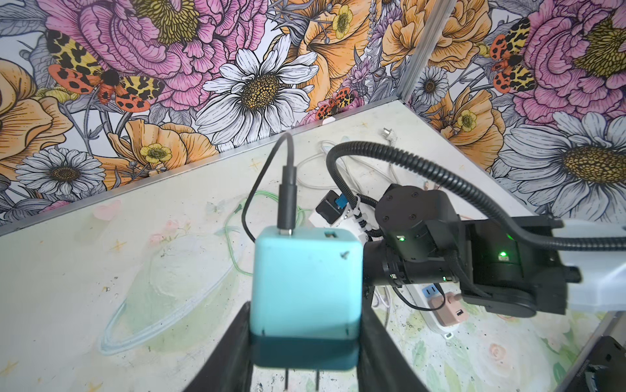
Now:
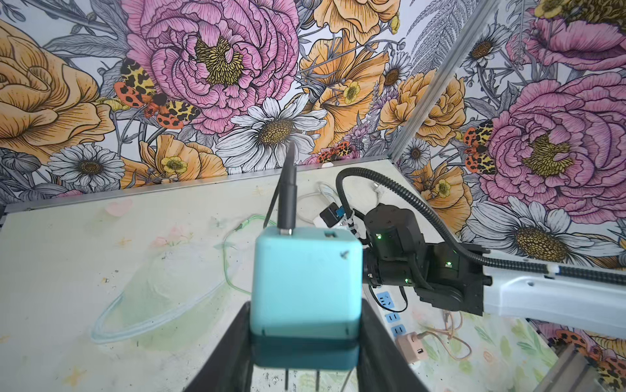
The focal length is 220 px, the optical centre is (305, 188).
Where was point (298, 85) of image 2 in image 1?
[274, 25]
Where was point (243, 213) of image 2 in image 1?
[241, 192]
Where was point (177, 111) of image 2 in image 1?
[137, 88]
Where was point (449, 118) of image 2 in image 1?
[469, 30]
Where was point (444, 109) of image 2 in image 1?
[462, 20]
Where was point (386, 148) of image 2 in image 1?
[394, 87]
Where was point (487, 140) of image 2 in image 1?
[523, 46]
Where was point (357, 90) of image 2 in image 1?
[349, 17]
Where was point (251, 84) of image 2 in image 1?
[216, 35]
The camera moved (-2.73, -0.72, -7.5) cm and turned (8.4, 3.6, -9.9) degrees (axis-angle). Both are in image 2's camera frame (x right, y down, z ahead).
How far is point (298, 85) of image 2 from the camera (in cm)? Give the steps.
Same point in image 1: (274, 25)
Lens distortion: small, but non-square pixels can throw off triangulation
Depth ≈ 58.1 cm
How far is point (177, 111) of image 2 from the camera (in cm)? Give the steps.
Same point in image 1: (137, 88)
Lens distortion: small, but non-square pixels can throw off triangulation
Depth ≈ 50.2 cm
